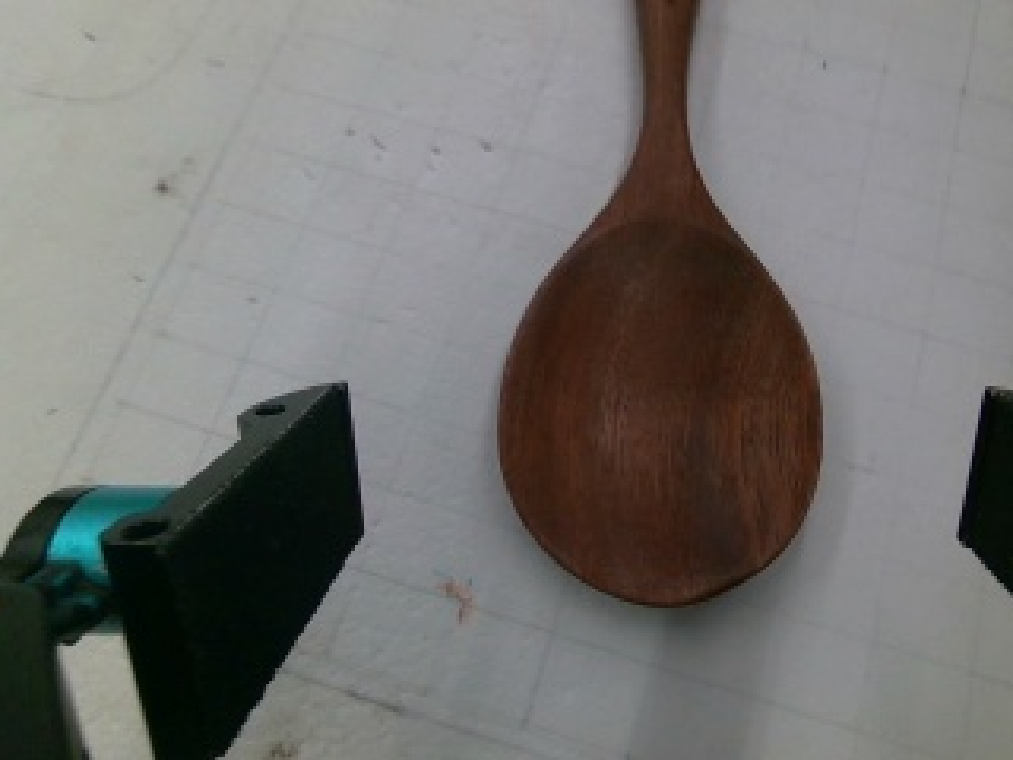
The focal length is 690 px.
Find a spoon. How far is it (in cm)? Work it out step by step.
Location: (660, 381)
Endpoints: (510, 352), (763, 271)
Span in pixels = sqrt((763 - 510)**2 + (352 - 271)**2) = 266 px
Actual span ~ 6.4 cm
Depth = focal length * actual span / span in pixels = 690 * 6.4 / 266 = 16.6 cm
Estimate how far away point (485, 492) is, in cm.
16.5
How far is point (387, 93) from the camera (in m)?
0.196
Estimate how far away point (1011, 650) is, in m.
0.157
